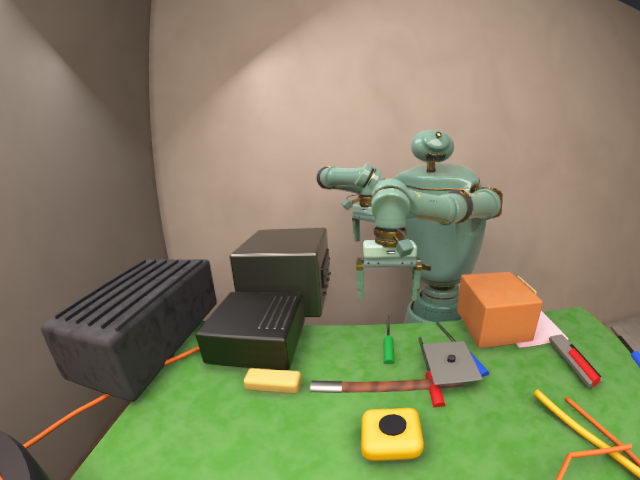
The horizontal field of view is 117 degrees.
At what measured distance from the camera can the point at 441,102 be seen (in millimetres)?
1510

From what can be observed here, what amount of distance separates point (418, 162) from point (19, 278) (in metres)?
1.97

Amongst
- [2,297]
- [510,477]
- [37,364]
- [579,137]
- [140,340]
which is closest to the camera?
[510,477]

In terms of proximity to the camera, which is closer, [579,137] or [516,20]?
[516,20]

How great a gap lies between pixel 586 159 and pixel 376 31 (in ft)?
5.04

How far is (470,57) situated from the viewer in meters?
1.41

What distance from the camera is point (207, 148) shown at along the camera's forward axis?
5.648 ft

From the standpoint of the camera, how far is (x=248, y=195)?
177.5 centimetres

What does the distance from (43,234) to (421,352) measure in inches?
57.76

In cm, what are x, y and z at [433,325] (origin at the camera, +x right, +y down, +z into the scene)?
(34.0, 25.6, 87.4)

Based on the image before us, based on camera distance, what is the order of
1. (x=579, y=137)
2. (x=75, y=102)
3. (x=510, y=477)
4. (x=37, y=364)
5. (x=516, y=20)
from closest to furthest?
(x=510, y=477) → (x=37, y=364) → (x=75, y=102) → (x=516, y=20) → (x=579, y=137)

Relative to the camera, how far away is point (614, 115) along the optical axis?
1331 millimetres

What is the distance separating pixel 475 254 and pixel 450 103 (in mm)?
885

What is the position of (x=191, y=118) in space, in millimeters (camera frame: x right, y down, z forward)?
(-771, -729, 1679)

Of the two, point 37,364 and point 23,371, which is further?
point 37,364

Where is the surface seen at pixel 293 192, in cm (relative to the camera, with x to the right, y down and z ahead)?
(-14.9, -26.6, 174.2)

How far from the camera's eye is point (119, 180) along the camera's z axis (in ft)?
4.79

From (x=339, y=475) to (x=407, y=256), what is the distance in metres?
0.44

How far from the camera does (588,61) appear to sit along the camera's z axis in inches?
49.88

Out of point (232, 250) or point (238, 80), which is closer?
point (238, 80)

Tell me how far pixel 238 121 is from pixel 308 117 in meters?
0.40

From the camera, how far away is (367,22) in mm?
1426

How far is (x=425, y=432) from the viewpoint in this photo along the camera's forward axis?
19.73 inches
